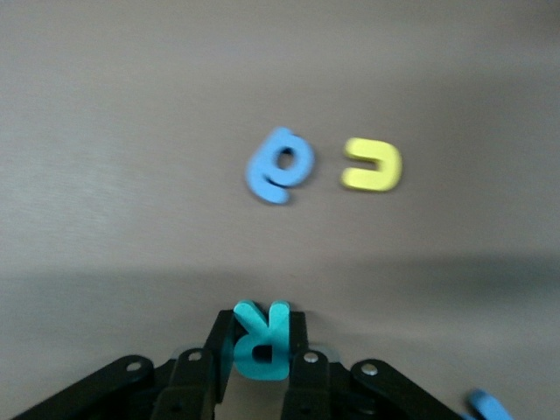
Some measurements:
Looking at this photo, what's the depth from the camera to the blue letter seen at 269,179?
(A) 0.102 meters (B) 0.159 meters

(B)

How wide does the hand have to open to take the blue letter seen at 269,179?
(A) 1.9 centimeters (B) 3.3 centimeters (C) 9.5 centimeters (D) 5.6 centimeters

(B)

